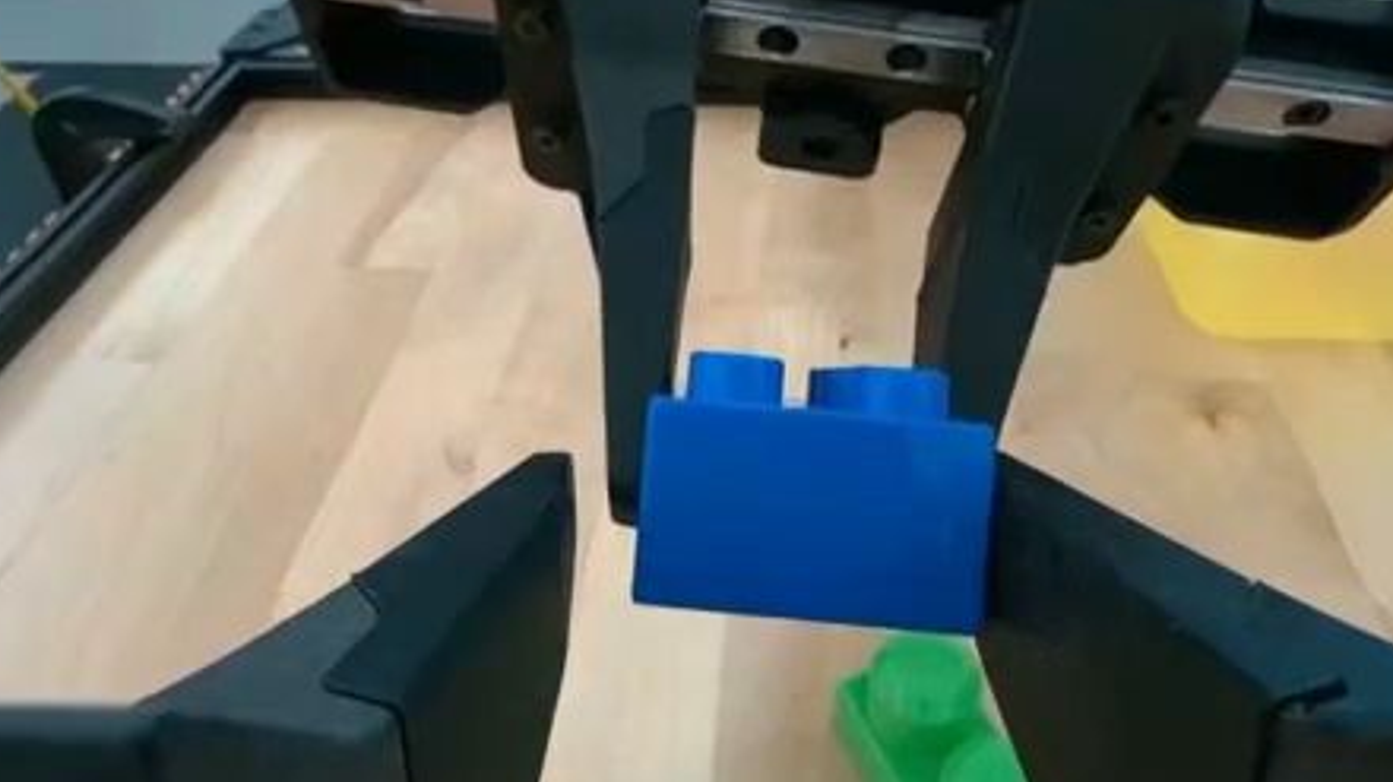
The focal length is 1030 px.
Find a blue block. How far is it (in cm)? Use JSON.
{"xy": [818, 501], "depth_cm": 9.7}
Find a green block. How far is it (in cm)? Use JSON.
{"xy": [935, 764], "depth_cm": 24.2}
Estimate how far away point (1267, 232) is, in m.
0.181
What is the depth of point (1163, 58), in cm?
13.7
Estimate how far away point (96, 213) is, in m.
0.465
